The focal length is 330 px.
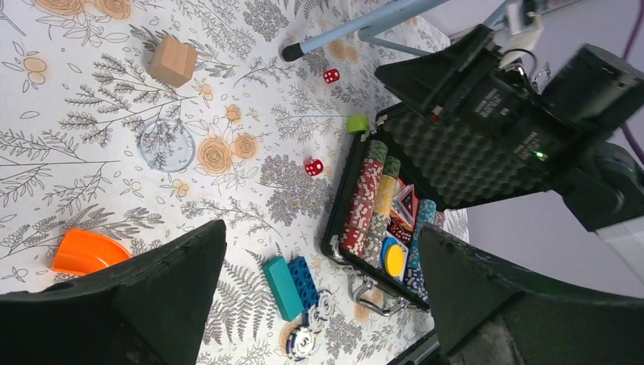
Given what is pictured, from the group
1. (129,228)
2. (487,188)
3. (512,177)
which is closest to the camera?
(129,228)

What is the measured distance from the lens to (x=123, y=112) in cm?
28.5

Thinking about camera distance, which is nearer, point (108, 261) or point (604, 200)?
point (108, 261)

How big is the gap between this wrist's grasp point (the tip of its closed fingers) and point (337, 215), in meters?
0.304

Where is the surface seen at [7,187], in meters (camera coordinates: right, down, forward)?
(-0.222, 0.001, 0.227)

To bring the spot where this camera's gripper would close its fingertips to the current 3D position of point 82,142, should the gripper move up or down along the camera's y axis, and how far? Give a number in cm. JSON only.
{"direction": "up", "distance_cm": 5.4}

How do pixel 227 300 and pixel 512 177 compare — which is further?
pixel 512 177

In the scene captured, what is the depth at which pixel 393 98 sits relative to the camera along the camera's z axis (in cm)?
63.8

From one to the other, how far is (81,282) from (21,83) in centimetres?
24.8

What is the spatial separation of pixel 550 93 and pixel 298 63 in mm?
301

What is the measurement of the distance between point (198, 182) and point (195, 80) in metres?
0.107

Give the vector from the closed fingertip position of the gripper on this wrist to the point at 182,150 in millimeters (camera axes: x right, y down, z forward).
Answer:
(-136, -53, 170)

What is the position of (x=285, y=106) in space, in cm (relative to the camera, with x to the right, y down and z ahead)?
(-5.0, -10.4, 42.9)

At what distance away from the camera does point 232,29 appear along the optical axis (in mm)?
378

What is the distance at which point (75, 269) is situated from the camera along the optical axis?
24.0 centimetres

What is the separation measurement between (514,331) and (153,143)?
12.31 inches

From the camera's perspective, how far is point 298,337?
0.402 metres

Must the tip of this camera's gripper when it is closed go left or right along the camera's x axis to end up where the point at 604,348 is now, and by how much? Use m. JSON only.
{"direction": "right", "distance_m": 0.047}

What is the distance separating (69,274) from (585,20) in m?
1.012

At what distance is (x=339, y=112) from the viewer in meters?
0.511

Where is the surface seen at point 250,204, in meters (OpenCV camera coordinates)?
(-0.083, 0.022, 0.375)

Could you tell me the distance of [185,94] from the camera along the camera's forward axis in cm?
33.0

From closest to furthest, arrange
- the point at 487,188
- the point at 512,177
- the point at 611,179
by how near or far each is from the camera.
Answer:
the point at 611,179 < the point at 512,177 < the point at 487,188

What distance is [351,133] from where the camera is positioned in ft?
1.732

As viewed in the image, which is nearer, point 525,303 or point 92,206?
point 525,303

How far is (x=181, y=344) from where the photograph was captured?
0.331 ft

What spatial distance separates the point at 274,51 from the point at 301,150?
0.132 metres
